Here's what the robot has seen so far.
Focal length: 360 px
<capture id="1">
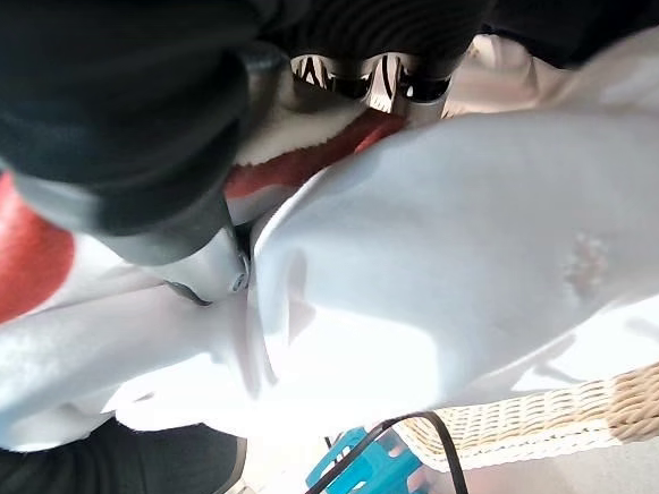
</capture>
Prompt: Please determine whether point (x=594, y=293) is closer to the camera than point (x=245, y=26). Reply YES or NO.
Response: NO.

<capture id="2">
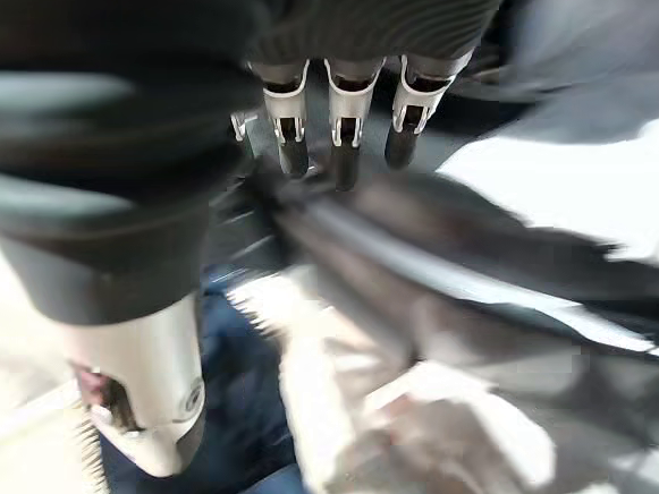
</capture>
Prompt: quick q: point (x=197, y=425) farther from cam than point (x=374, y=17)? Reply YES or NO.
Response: YES.

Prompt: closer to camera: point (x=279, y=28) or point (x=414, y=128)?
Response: Point (x=279, y=28).

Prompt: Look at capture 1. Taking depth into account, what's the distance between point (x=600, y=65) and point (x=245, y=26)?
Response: About 12.3 cm.

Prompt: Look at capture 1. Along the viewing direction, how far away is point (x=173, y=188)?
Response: About 5.8 cm.

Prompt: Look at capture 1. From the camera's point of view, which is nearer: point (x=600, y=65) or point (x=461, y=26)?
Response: Point (x=461, y=26).

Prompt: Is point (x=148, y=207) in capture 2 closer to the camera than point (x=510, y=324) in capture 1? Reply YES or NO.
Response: YES.

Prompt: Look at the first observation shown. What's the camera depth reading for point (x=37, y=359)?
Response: About 7.8 cm.

